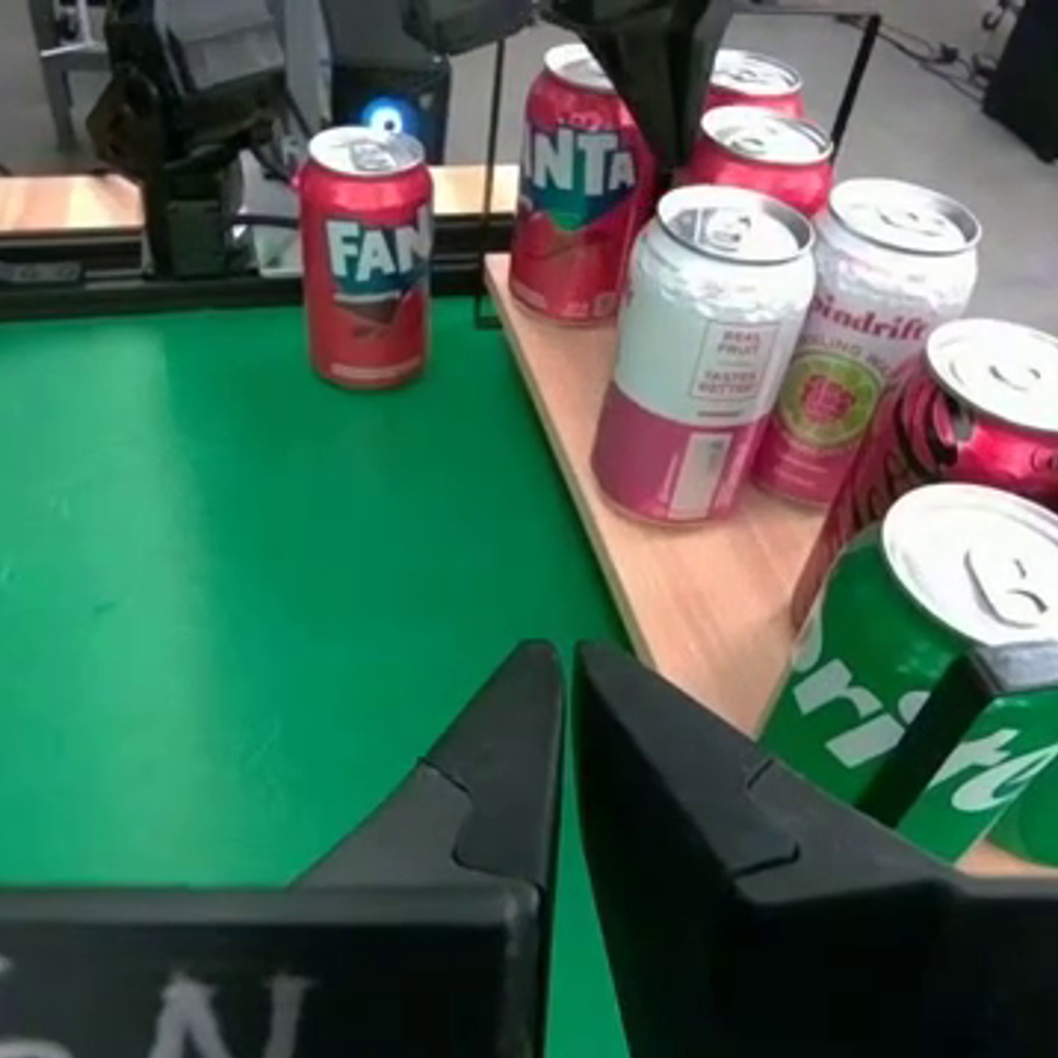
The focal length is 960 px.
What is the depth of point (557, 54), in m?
0.437
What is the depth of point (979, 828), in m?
0.238
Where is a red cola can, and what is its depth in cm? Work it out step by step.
Location: (362, 178)
Opposite edges: (364, 128), (364, 388)
Apparent span = 388 - 128 = 260 px
Actual span ~ 12.7 cm
Distance = focal length * actual span / apparent span = 960 * 12.7 / 260 = 46.9 cm
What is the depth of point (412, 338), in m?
0.502
